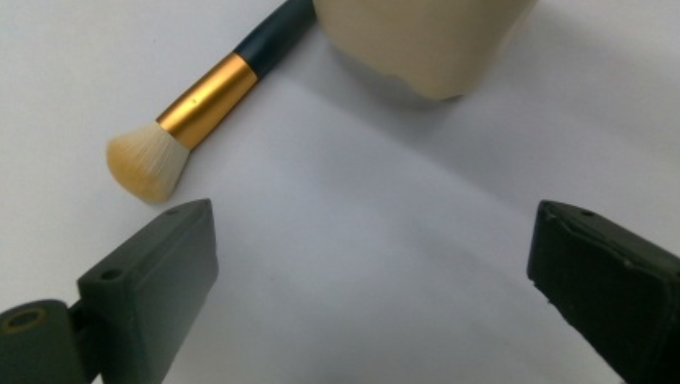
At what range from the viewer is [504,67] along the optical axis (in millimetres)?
162

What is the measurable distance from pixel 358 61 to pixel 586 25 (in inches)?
4.16

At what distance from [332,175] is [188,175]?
68 millimetres

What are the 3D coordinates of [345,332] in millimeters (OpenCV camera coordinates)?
(2, 58, 146)

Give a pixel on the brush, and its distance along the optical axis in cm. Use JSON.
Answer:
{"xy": [198, 110], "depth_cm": 15.2}

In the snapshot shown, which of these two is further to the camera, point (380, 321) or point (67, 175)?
point (67, 175)

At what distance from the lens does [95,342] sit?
61mm

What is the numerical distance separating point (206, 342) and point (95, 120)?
4.81 inches

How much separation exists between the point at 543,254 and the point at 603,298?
0.019m

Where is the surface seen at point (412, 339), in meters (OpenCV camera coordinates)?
(0.030, 0.060, 0.144)

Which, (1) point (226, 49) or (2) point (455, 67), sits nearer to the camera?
(2) point (455, 67)

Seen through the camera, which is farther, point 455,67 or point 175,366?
point 175,366

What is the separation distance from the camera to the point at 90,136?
174 millimetres

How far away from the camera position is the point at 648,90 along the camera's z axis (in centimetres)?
15.4

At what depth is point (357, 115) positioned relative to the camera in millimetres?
164

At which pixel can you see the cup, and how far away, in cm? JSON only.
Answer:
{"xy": [417, 36], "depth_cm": 11.9}

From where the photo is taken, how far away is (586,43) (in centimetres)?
16.1

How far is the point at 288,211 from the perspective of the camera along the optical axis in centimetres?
15.8

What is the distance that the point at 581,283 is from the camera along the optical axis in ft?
0.253
